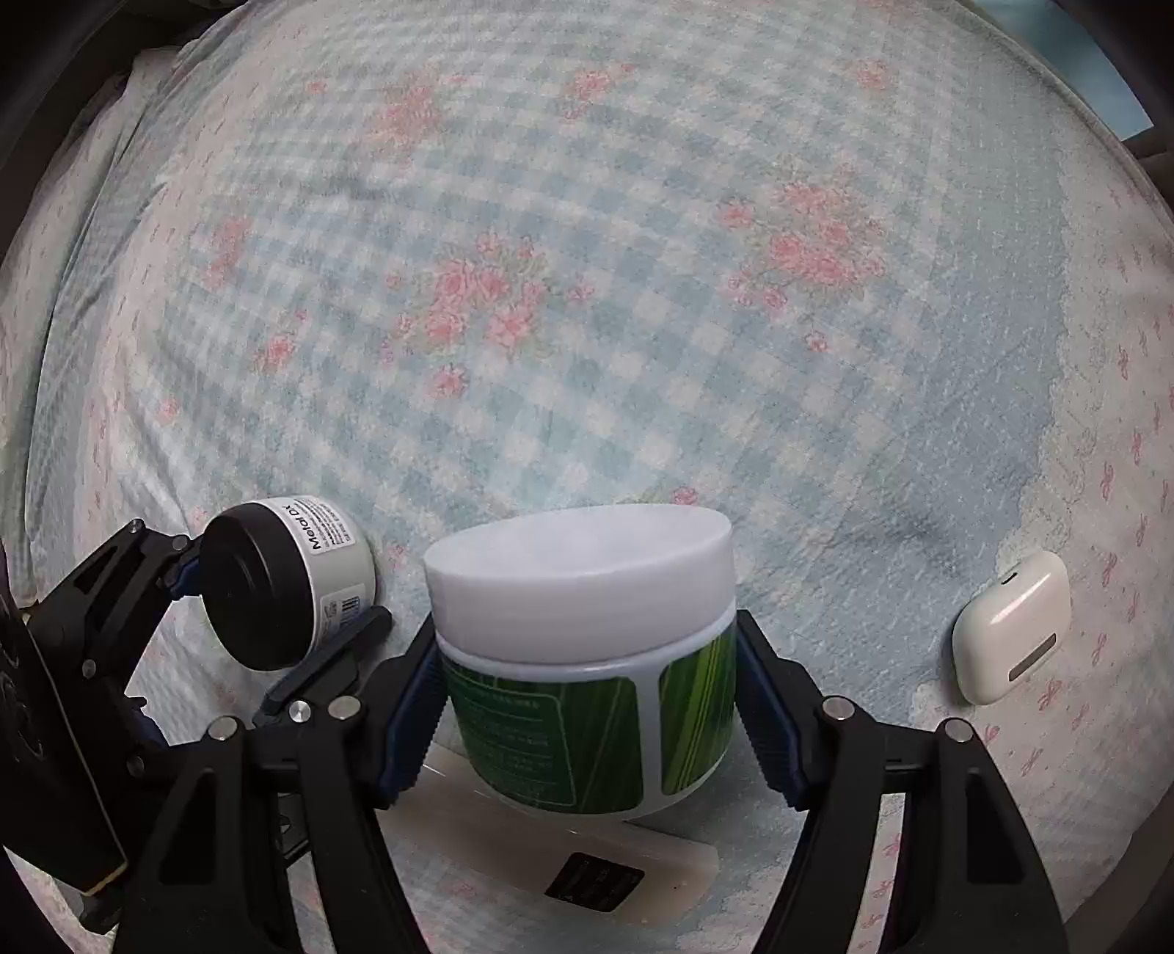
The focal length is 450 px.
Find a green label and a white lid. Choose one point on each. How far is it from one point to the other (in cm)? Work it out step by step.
Green label: at (556, 746), depth ≈ 7.2 cm
White lid: at (588, 584), depth ≈ 6.9 cm
Difference in the image plane ≈ 3.2 cm
Depth difference = 7.2 - 6.9 = 0.3 cm
Straight-line distance = sqrt(difference in the image plane^2 + depth difference^2) = sqrt(3.2^2 + 0.3^2) = 3.2 cm
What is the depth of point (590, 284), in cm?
12.3
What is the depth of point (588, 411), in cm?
12.7
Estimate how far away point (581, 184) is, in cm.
12.0
